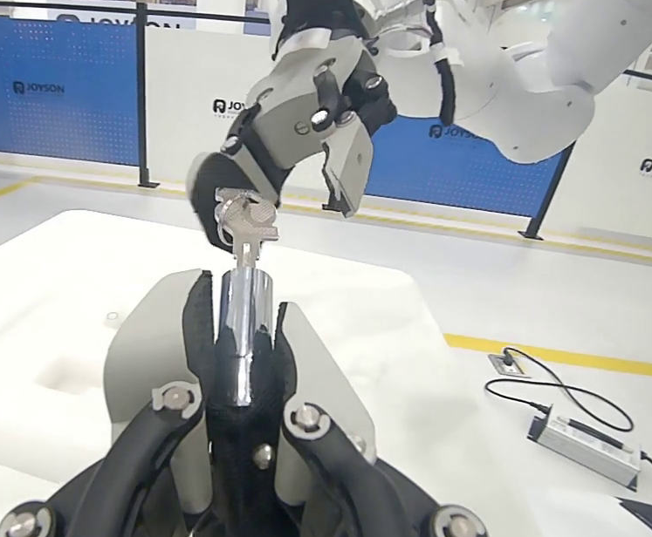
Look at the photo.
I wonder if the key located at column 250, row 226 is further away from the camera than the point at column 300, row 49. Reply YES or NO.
NO.
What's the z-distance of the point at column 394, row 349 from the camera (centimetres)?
49.7cm.
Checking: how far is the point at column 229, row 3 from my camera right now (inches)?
151.5in.
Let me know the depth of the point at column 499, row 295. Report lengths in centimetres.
230.1cm.
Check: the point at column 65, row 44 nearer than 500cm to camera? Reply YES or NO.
YES.
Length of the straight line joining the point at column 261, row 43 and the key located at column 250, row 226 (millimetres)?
3042mm.
